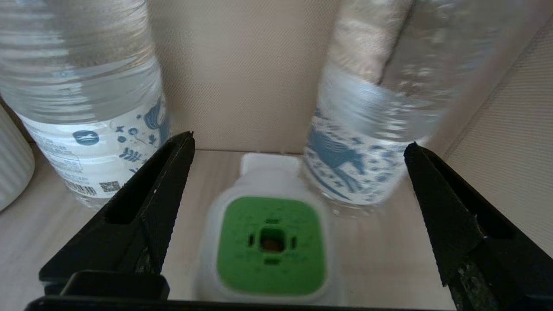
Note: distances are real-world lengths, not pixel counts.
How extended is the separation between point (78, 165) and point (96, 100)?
41 mm

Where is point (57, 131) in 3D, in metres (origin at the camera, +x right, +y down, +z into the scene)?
(-0.101, -0.011, 0.128)

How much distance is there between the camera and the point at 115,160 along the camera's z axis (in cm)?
14.7

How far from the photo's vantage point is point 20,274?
16.0cm

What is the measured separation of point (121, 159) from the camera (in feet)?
0.488

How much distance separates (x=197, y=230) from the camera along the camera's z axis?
0.621ft

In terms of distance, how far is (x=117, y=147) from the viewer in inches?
5.64

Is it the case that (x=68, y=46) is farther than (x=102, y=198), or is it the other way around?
(x=102, y=198)

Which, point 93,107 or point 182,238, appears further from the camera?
point 182,238

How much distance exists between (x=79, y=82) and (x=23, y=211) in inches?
5.02

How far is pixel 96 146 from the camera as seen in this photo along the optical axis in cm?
13.8

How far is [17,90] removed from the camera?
11.9cm

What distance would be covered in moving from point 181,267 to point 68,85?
0.380 feet

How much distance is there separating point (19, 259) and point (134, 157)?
0.321 feet

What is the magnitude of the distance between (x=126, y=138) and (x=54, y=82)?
38 millimetres

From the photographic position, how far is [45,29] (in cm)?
10.7

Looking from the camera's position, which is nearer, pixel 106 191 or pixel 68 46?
pixel 68 46

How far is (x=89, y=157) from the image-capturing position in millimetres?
140

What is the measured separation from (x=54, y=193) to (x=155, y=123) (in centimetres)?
10.9

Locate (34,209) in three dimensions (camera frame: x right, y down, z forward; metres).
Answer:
(-0.163, 0.036, 0.187)

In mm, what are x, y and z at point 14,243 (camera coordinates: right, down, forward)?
(-161, 54, 172)
